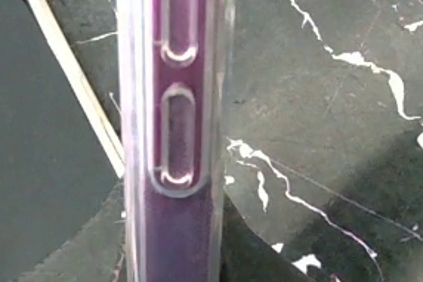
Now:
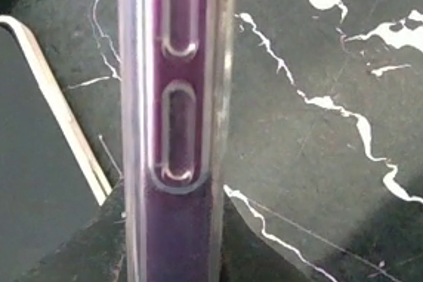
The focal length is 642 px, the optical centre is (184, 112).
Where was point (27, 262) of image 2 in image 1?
[32, 224]
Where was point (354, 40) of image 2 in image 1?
out of view
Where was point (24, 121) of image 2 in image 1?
[30, 77]
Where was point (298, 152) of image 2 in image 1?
[324, 111]
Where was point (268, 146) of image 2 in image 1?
[292, 104]
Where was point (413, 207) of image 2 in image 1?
out of view
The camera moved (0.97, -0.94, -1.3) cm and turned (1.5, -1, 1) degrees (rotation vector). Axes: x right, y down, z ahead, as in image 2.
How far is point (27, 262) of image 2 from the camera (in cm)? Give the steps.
Match in image 1: (32, 224)
Lens distortion: small
Corrected for the turn = (32, 224) rotated by (-1.5, 1, -1) degrees = (45, 243)
Disparity in y = 243 - 262 = -19 px
Pixels from centre = 243 - 112 = 131 px
Depth = (focal length * move down - pixels from centre * move ahead) / disparity = (642 * (-0.94) - 131 * (-1.3)) / (-19) = (-603.48 - (-170.3)) / (-19) = -433.18 / (-19) = 22.8 cm
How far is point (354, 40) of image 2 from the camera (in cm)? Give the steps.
Match in image 1: out of view, so can't triangulate
Depth by eye: about 21.3 cm
